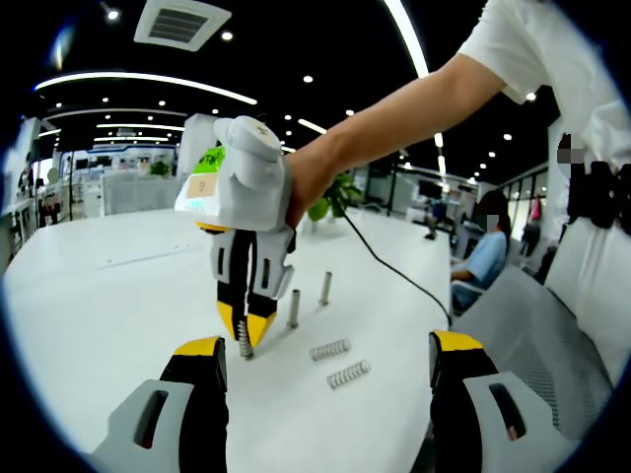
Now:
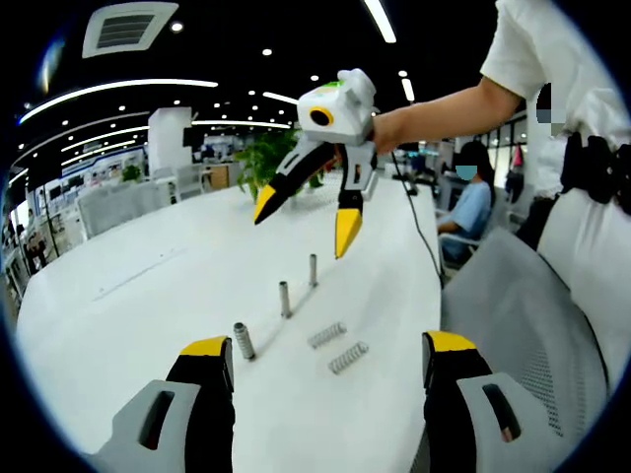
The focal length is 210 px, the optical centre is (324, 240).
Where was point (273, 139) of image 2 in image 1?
hidden
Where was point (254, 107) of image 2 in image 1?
[288, 133]
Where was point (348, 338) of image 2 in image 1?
[351, 356]
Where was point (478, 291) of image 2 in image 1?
[486, 326]
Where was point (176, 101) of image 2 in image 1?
[215, 111]
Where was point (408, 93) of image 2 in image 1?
[438, 142]
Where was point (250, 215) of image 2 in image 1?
hidden
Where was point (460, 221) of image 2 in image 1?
[474, 269]
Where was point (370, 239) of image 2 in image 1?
[384, 272]
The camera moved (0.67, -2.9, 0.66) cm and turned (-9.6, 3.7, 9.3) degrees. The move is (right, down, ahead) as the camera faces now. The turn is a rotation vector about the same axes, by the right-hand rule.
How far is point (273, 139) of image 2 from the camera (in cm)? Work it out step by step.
In image 1: hidden, so can't triangulate
Depth ≈ 67.0 cm
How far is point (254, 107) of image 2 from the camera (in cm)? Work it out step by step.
In image 1: (288, 133)
Lens distortion: too large to triangulate
Depth ≈ 478.5 cm
